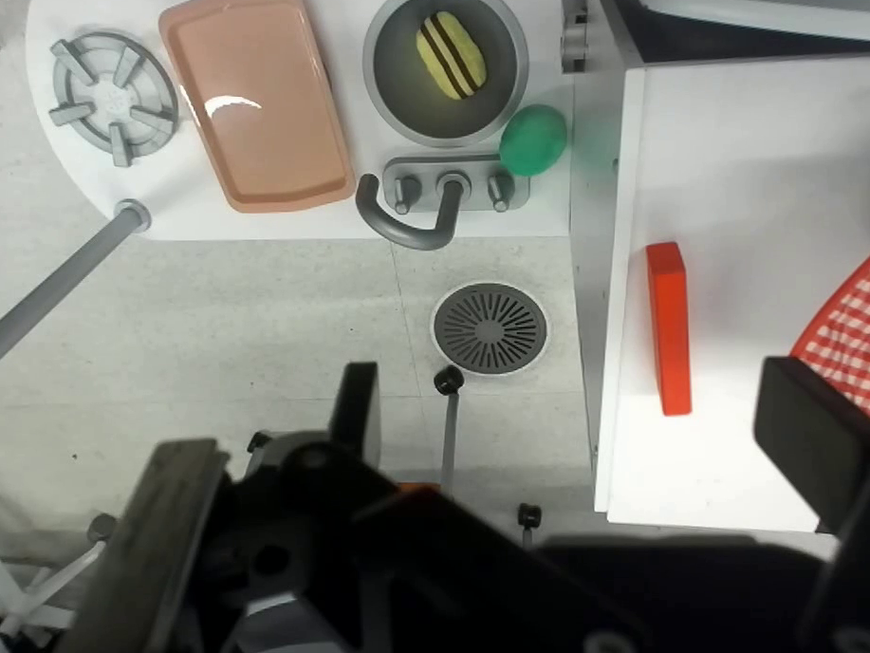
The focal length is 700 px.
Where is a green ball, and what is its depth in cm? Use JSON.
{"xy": [534, 139], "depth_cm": 66.2}
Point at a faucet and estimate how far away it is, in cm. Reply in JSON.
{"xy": [419, 237], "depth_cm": 61.5}
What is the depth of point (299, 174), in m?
0.755
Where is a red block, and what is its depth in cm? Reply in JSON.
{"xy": [670, 330], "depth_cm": 34.4}
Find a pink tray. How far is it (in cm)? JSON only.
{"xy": [268, 95], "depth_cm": 70.7}
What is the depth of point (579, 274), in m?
0.596
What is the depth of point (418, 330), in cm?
145.3
